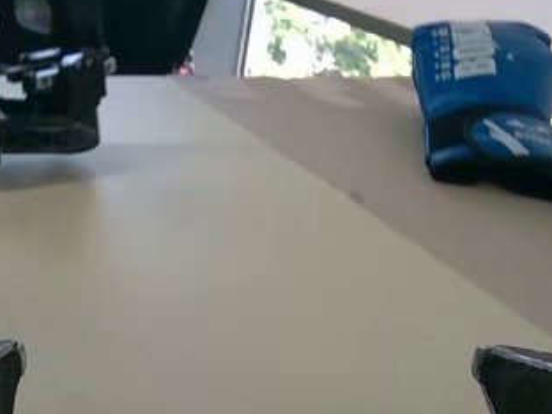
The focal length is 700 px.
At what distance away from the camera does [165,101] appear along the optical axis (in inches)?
28.28

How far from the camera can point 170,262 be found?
0.410m

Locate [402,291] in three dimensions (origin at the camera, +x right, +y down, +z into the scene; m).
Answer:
(0.077, 0.052, 0.429)

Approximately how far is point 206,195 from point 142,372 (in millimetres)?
221

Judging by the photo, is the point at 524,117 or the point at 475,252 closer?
the point at 475,252

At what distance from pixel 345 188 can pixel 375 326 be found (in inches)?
8.36

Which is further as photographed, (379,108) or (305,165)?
(379,108)

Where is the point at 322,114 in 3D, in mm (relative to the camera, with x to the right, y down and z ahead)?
(51, -98, 775)

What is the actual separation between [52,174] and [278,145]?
0.221m

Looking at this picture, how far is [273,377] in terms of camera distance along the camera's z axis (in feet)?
1.056

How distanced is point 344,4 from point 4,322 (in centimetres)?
115.6

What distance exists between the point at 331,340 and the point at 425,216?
0.723 feet

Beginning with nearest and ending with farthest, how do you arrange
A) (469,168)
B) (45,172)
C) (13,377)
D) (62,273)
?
(13,377) < (62,273) < (45,172) < (469,168)

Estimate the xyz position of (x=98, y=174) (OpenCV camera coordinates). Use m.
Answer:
(-0.131, -0.024, 0.515)

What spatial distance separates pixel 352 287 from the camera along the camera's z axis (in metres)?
0.422

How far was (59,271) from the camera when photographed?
1.241 ft

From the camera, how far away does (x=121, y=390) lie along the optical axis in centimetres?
29.3

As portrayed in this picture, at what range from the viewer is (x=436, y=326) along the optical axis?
39.6 centimetres

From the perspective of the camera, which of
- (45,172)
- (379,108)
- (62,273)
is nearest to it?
(62,273)

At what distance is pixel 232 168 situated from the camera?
0.572 m

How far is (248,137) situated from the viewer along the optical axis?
0.659 metres

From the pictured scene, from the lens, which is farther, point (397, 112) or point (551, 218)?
point (397, 112)

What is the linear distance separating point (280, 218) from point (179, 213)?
0.235ft
